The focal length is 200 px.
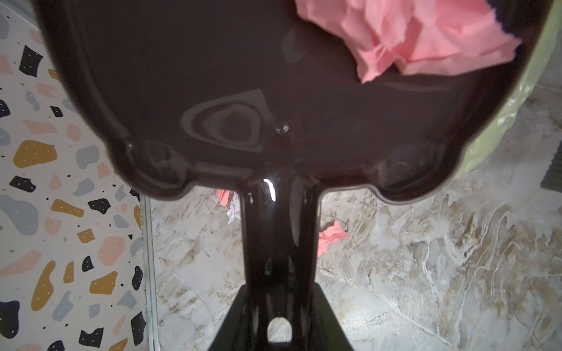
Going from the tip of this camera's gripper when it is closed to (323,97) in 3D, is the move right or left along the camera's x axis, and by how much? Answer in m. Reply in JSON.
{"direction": "right", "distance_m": 0.017}

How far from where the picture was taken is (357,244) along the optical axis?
37.5 centimetres

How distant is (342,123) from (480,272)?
447 mm

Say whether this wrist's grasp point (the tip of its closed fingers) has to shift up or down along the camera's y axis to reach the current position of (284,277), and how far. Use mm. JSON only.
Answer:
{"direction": "up", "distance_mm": 17}

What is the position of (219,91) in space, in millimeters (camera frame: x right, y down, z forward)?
(-21, -32, 71)

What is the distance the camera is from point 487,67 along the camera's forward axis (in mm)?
66

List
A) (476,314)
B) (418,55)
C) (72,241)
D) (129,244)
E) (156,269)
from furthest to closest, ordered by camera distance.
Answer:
(129,244), (156,269), (72,241), (476,314), (418,55)

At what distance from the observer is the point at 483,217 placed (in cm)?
34.9

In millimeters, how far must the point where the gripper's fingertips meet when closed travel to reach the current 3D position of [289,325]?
28

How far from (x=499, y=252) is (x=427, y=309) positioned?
0.504 feet

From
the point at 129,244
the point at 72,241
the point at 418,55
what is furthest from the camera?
the point at 129,244

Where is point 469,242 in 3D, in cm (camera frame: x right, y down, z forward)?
(33.9, 9.4, 34.6)

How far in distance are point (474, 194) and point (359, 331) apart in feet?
1.023

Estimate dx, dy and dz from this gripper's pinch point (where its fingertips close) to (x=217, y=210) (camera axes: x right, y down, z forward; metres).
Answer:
(-0.130, -0.001, 0.336)

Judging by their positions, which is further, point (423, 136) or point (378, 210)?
point (378, 210)

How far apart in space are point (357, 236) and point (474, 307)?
0.695 feet

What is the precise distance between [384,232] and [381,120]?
355mm

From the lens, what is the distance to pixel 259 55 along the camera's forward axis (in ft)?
0.223

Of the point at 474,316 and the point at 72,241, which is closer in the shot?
the point at 474,316

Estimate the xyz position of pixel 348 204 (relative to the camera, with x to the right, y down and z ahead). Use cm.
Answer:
(13.9, 3.4, 39.0)

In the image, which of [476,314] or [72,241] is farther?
[72,241]

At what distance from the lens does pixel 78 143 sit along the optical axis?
0.404 metres

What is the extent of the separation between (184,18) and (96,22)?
0.029 metres

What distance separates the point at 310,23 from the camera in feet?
0.214

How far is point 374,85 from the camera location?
0.230ft

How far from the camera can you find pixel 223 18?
65 mm

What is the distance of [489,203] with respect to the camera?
35.2cm
